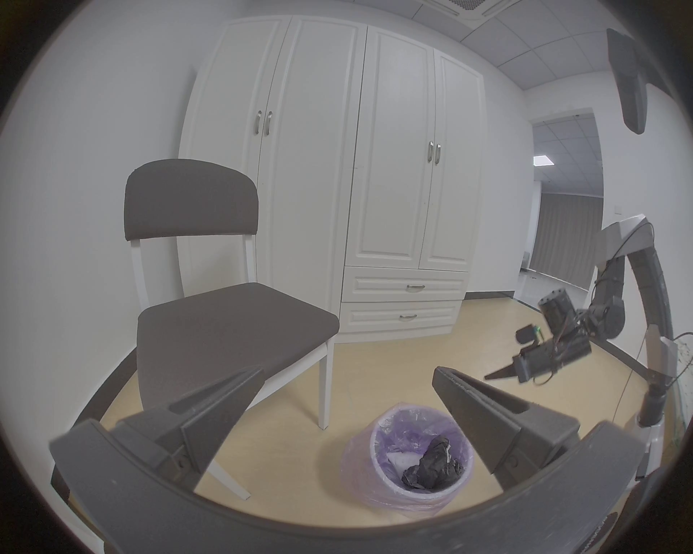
The spot at (x=238, y=149) is at a depth of 617 mm.
Depth-wise, of the spot at (x=341, y=439) and the spot at (x=378, y=342), the nearer is the spot at (x=341, y=439).
In the depth comparison of the spot at (x=485, y=289) and the spot at (x=352, y=363), the closer one is the spot at (x=352, y=363).
From where the picture was taken, the spot at (x=302, y=306) is about 452 mm away.
The z-distance from the camera to the spot at (x=514, y=231) is 1709 mm.
The direct distance between the spot at (x=238, y=149) and the spot at (x=341, y=439) works out to 1153 mm.
The distance of the spot at (x=514, y=231) from the spot at (x=302, y=306) is about 2524 mm.
